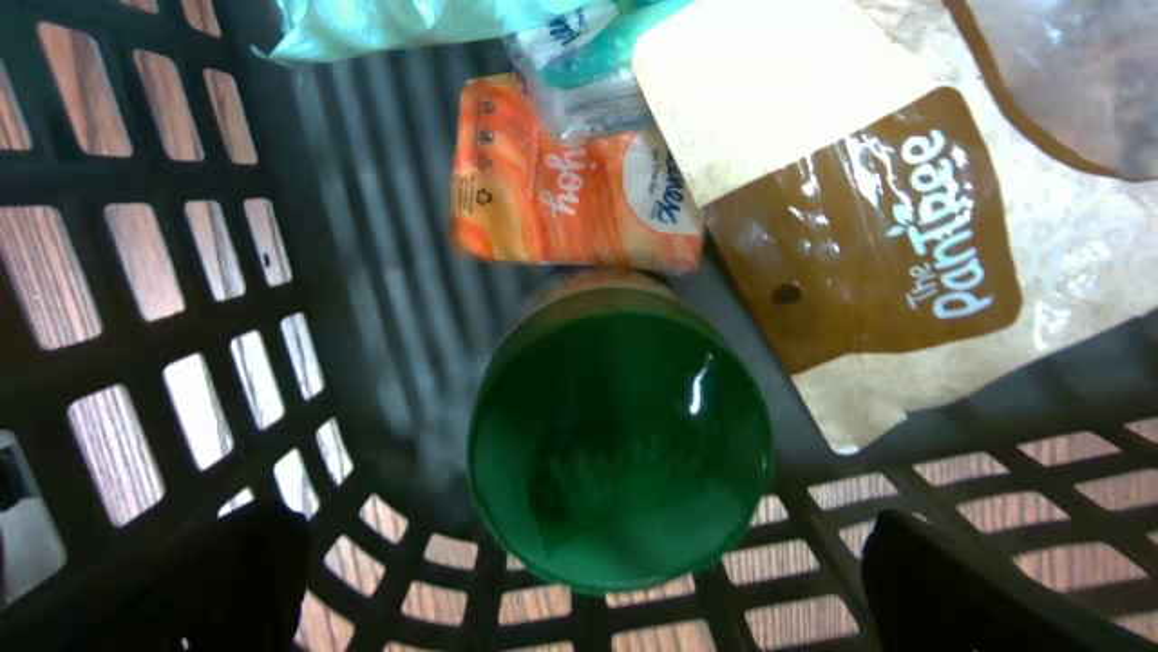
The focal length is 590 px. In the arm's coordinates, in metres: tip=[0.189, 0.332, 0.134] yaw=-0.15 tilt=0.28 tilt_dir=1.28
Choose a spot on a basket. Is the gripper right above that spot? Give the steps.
Basket: at (239, 368)
Spot straight below the gripper: (570, 460)
Error right in the picture ≈ -0.084 m
Error up in the picture ≈ 0.013 m
Picture right, in the arm's axes = (cos(yaw), sin(yaw)) = (cos(-0.15), sin(-0.15)) = (0.989, -0.149)
Picture up, in the arm's axes = (-sin(yaw), cos(yaw)) = (0.149, 0.989)
Move = error right · picture right + error up · picture up = -0.084 · (0.989, -0.149) + 0.013 · (0.149, 0.989) = (-0.081, 0.025) m
Target = tip + move = (0.189, 0.332) + (-0.081, 0.025) = (0.108, 0.357) m
Length of the move = √((-0.081)² + 0.025²) = 0.085 m
Lined up (within 0.02 m)? 0.085 ≥ 0.02, so no
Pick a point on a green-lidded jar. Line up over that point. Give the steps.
Green-lidded jar: at (621, 453)
Spot straight below the gripper: (570, 460)
Error right in the picture ≈ 0.011 m
Error up in the picture ≈ 0.002 m
Picture right, in the arm's axes = (cos(yaw), sin(yaw)) = (cos(-0.15), sin(-0.15)) = (0.989, -0.149)
Picture up, in the arm's axes = (-sin(yaw), cos(yaw)) = (0.149, 0.989)
Move = error right · picture right + error up · picture up = 0.011 · (0.989, -0.149) + 0.002 · (0.149, 0.989) = (0.011, 0.000) m
Target = tip + move = (0.189, 0.332) + (0.011, 0.000) = (0.200, 0.332) m
Length of the move = √(0.011² + 0.000²) = 0.011 m
Lined up to begin with (within 0.02 m)? 0.011 < 0.02, so yes
